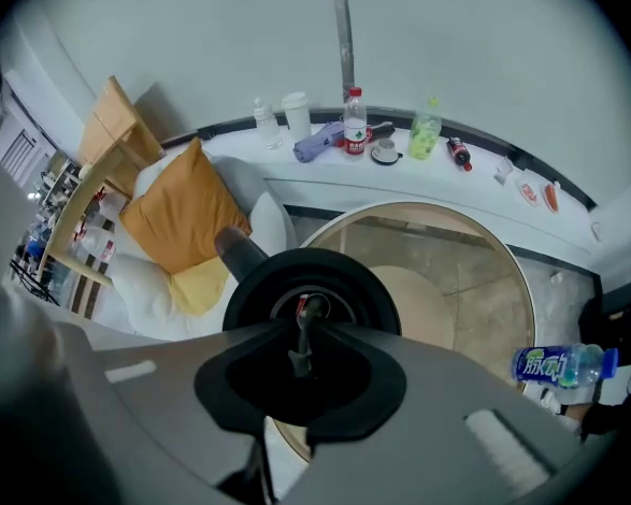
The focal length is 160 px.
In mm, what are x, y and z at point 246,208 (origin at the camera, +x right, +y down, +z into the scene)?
(-258, -162, 563)

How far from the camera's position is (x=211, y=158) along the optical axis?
49.8 centimetres

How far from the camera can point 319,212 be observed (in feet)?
2.549

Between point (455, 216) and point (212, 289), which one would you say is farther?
point (212, 289)

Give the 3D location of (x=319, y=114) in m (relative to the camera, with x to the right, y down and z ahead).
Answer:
(0.027, -0.607, 0.574)

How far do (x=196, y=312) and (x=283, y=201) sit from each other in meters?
0.641

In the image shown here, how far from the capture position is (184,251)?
0.525 m

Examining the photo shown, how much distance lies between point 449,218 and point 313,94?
0.594m

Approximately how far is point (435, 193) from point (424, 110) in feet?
0.911

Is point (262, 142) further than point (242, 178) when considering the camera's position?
Yes

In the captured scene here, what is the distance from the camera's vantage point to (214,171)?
0.431 metres

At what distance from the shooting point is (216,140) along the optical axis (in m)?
0.717

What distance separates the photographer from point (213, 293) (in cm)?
57.1

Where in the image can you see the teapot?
[374, 296]

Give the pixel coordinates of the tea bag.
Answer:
(309, 309)

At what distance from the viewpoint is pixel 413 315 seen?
1.496ft

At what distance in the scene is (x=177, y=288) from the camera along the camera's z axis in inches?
23.38

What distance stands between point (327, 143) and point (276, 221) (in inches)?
12.99

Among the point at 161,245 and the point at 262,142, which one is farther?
the point at 262,142
